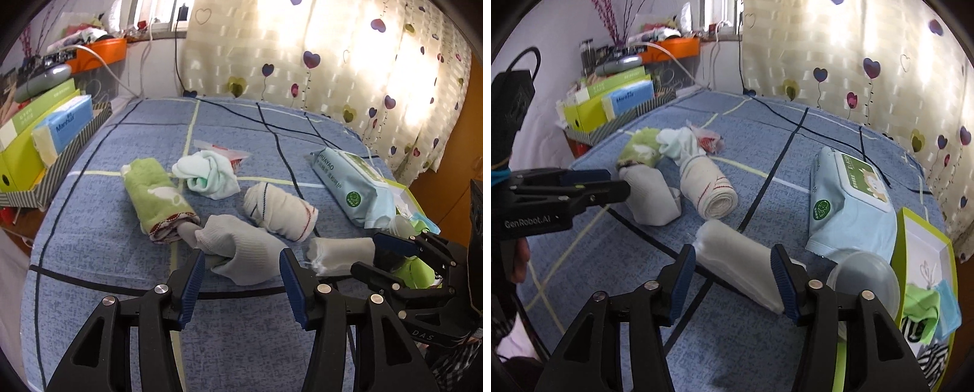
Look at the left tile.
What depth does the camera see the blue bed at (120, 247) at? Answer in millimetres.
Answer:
153 mm
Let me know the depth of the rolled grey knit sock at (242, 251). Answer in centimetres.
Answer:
13.1 cm
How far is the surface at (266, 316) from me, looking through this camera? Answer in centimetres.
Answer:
14.5 cm
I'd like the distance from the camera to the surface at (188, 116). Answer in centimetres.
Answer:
36.7 cm
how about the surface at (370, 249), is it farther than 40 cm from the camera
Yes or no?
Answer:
no
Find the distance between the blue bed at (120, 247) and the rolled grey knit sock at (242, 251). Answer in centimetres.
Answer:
12.2 cm
